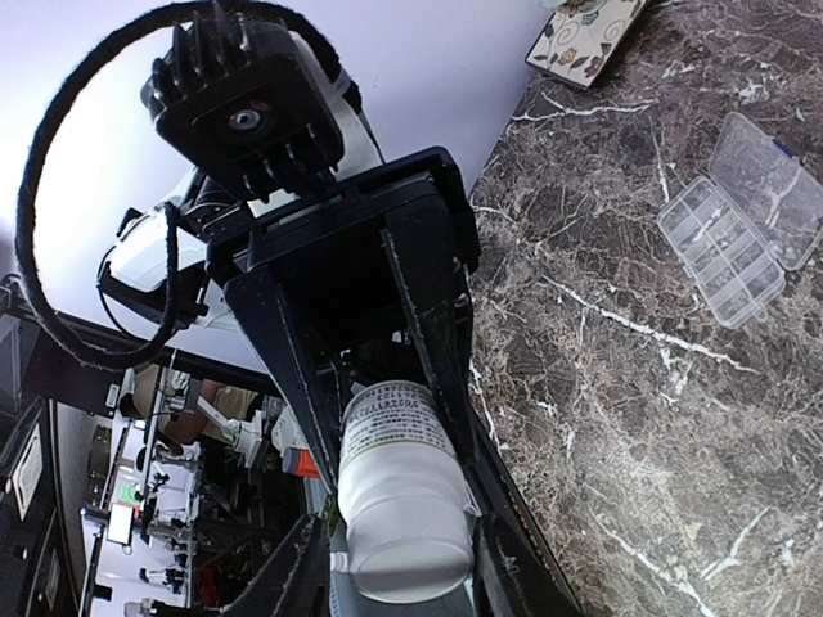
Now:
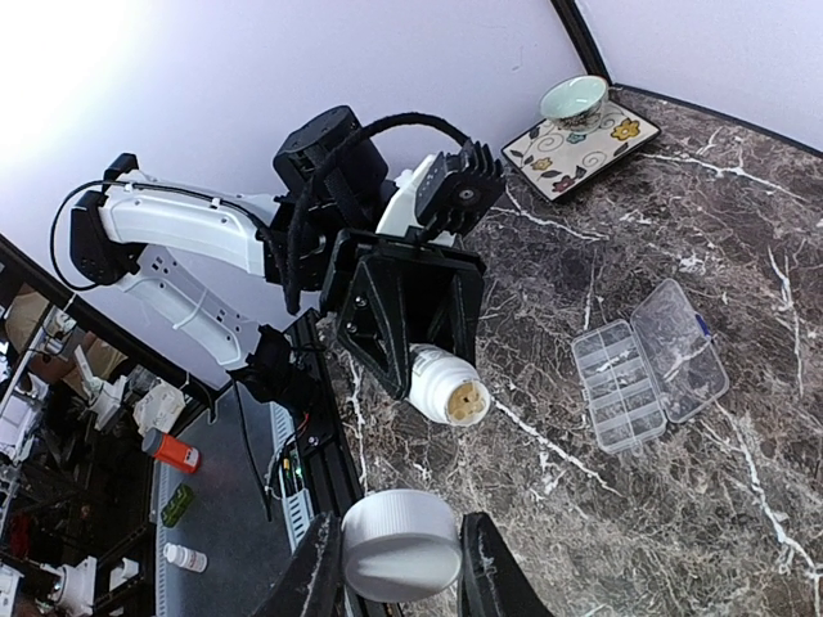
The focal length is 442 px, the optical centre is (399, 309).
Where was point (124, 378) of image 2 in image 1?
[258, 412]
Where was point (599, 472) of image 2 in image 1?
[728, 353]
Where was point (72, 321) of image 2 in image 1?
[186, 376]
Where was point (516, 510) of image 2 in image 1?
[651, 422]
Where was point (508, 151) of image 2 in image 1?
[531, 58]
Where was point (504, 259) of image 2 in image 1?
[565, 162]
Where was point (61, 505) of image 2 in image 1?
[242, 549]
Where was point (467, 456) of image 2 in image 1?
[587, 378]
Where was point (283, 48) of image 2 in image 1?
hidden
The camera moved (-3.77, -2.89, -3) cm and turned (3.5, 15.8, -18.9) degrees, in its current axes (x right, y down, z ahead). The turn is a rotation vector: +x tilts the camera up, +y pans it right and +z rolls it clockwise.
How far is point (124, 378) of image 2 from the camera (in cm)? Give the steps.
In image 1: (258, 412)
Lens distortion: too large to triangulate
Estimated depth ~ 123.6 cm
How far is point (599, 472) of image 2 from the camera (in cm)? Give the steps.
In image 1: (728, 353)
Lens distortion: too large to triangulate
Estimated depth ~ 35.2 cm
